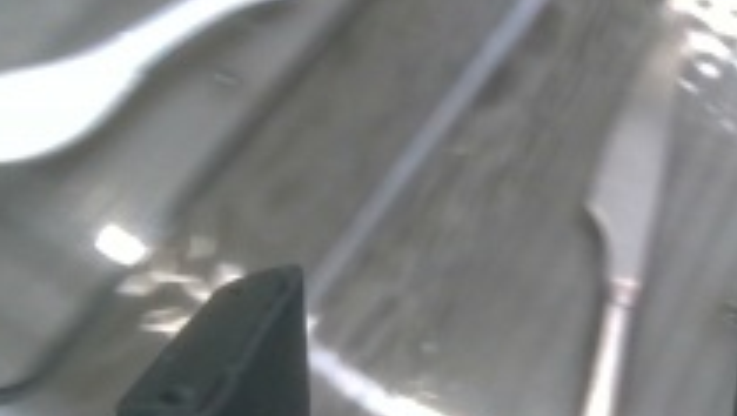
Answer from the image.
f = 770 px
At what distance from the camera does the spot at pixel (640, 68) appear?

27.0 centimeters

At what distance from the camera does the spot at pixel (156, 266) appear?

24.9 centimeters

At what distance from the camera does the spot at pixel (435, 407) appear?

21.2 centimeters

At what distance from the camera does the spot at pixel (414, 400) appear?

21.4 centimeters

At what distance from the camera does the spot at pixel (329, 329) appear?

23.0 centimeters

